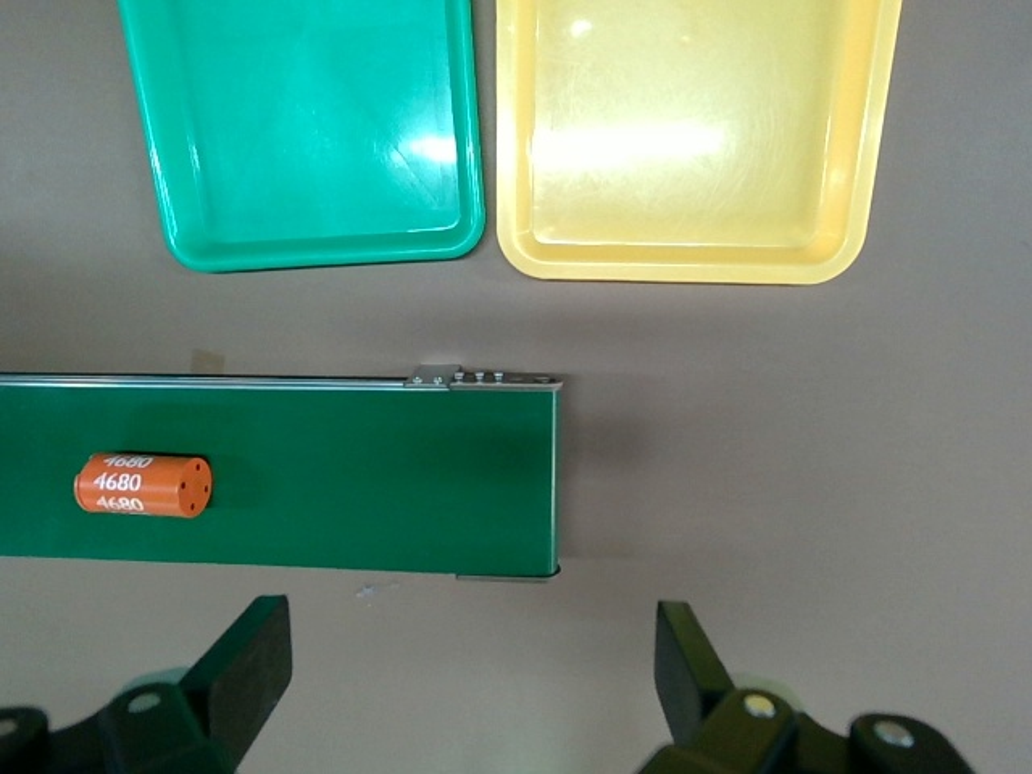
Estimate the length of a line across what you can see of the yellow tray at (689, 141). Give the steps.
Real span ≈ 26.5 cm
Edges: (499, 141), (879, 141)
Apparent span = 879 - 499 = 380 px
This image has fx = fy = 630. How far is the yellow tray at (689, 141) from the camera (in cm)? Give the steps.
Distance = focal length × real span / apparent span = 630 × 26.5 / 380 = 43.9 cm
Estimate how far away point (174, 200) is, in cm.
48.2
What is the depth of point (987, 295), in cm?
47.1
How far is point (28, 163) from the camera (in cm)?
50.1
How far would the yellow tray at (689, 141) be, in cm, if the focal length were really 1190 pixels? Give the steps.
Distance = focal length × real span / apparent span = 1190 × 26.5 / 380 = 83.0 cm
